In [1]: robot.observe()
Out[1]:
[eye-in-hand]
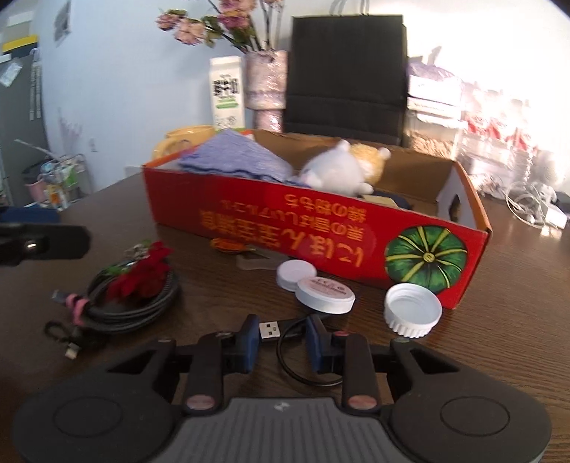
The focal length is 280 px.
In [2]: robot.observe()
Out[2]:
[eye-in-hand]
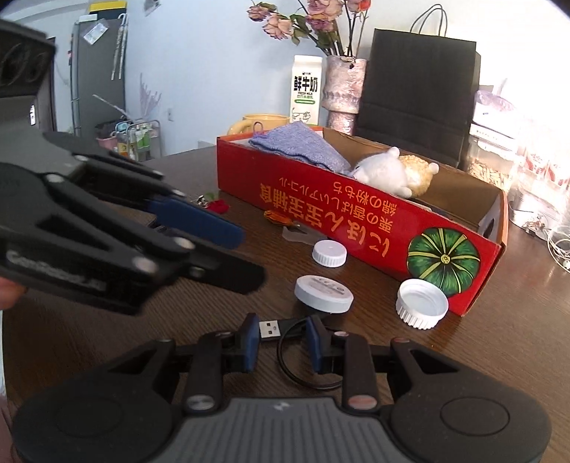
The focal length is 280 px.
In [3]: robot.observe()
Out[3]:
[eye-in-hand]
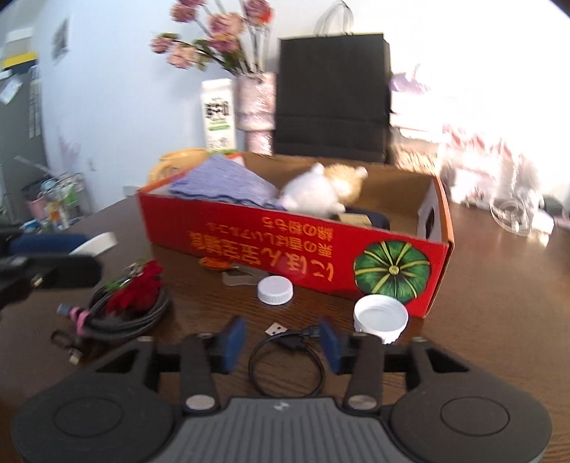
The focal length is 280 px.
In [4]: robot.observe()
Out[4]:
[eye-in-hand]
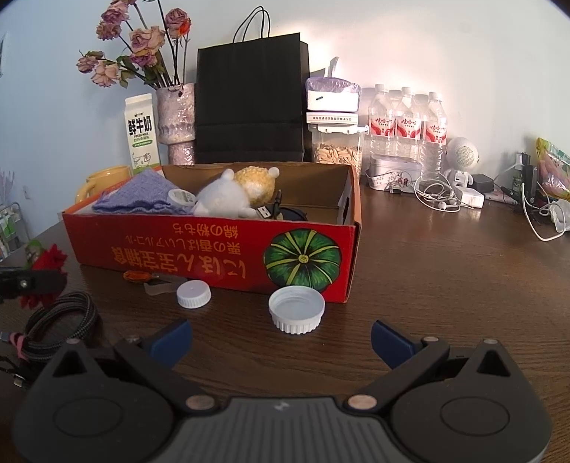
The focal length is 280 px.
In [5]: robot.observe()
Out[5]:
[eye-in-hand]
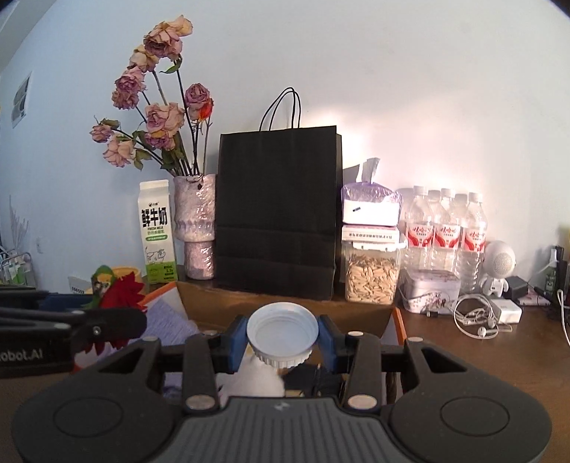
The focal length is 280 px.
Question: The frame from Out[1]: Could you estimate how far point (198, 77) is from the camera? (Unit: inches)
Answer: About 30.9 inches.

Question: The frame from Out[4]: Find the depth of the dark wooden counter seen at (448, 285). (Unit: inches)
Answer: Approximately 9.3 inches.

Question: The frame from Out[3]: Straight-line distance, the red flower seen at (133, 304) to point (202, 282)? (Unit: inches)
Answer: 2.9 inches

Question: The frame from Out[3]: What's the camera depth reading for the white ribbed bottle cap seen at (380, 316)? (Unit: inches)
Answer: The camera is 7.3 inches from the white ribbed bottle cap seen at (380, 316).

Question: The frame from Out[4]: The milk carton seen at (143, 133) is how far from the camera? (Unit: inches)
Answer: 22.7 inches, roughly.

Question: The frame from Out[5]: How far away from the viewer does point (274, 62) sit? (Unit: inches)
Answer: 22.9 inches from the camera.

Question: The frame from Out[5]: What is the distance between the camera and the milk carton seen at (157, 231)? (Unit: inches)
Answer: Maybe 22.2 inches.

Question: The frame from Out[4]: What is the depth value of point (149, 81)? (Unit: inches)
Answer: It's about 21.9 inches away.

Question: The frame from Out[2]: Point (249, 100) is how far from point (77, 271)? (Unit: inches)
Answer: It's about 43.1 inches.

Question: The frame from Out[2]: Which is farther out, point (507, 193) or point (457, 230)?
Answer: Point (507, 193) is more distant.

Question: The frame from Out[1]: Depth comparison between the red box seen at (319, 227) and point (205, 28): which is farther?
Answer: Point (205, 28) is further.

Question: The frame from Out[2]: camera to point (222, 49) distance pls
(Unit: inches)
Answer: Its depth is about 40.4 inches.

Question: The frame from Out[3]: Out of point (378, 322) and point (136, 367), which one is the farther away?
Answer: That's point (378, 322).

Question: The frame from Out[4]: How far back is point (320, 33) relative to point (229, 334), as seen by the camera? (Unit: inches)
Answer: Estimated 13.6 inches.

